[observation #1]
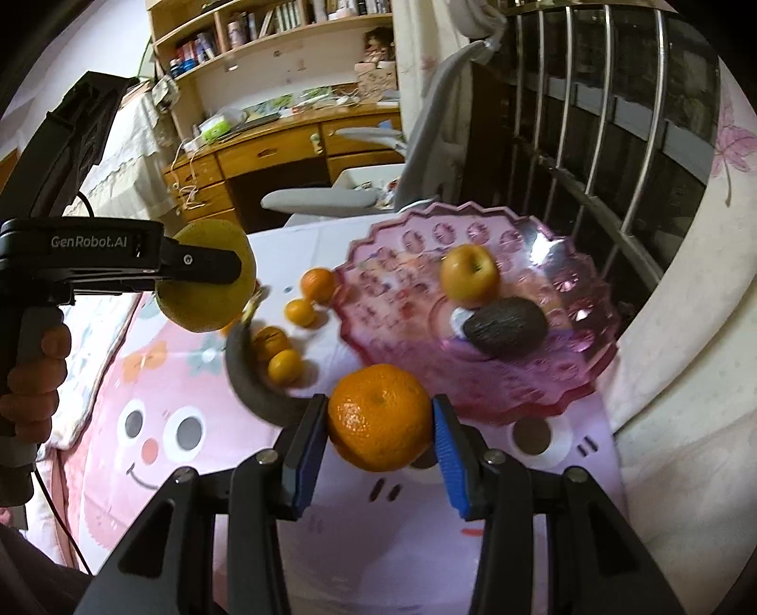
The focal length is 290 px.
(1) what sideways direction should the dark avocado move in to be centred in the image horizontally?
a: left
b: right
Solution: a: left
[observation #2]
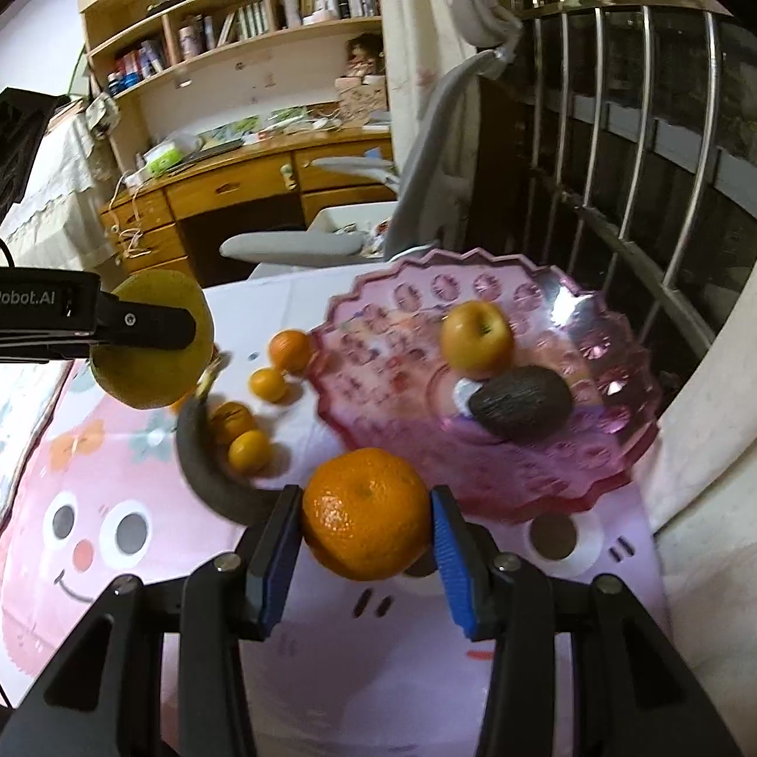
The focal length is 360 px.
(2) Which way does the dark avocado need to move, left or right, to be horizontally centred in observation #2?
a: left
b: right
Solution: a: left
